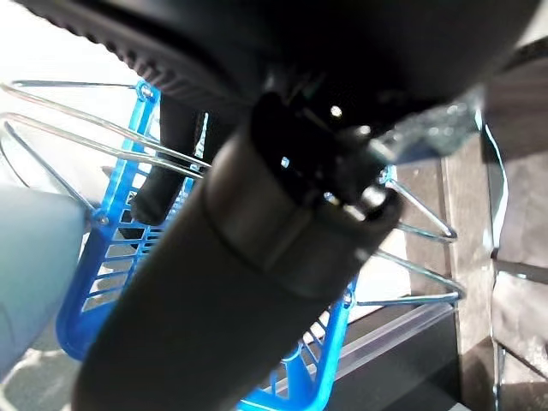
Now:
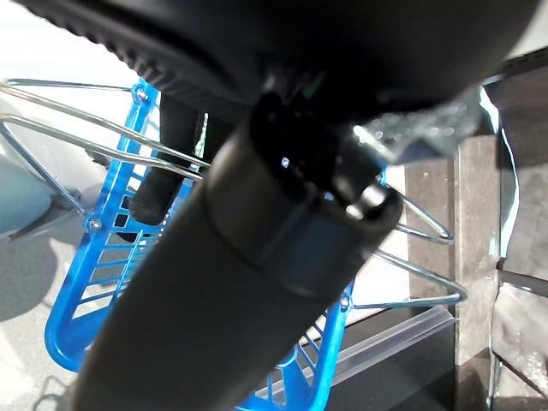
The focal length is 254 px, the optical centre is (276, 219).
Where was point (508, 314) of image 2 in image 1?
[506, 302]
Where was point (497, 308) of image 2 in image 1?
[495, 297]
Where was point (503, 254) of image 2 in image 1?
[496, 244]
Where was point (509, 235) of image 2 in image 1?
[501, 225]
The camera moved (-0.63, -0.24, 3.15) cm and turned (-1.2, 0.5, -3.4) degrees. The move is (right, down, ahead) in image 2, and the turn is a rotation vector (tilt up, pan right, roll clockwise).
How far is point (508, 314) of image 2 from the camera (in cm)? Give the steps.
Match in image 1: (506, 302)
Lens distortion: small
Corrected for the turn = (506, 302) rotated by (1.2, -0.5, 3.4) degrees = (495, 309)
Parallax in x = 495 - 508 = -13 px
Pixels from centre = 495 - 276 = 219 px
Depth = (focal length · move right - pixels from centre · move ahead) / parallax = (254 · (-0.63) - 219 · 3.15) / (-13) = (-160.02 - 689.85) / (-13) = -849.87 / (-13) = 65.4 cm
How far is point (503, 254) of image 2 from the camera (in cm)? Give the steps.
Match in image 1: (496, 244)
Lens distortion: small
Corrected for the turn = (496, 244) rotated by (1.2, -0.5, 3.4) degrees = (490, 251)
Parallax in x = 490 - 503 = -13 px
Pixels from centre = 490 - 276 = 214 px
Depth = (focal length · move right - pixels from centre · move ahead) / parallax = (254 · (-0.63) - 214 · 3.15) / (-13) = (-160.02 - 674.1) / (-13) = -834.12 / (-13) = 64.2 cm
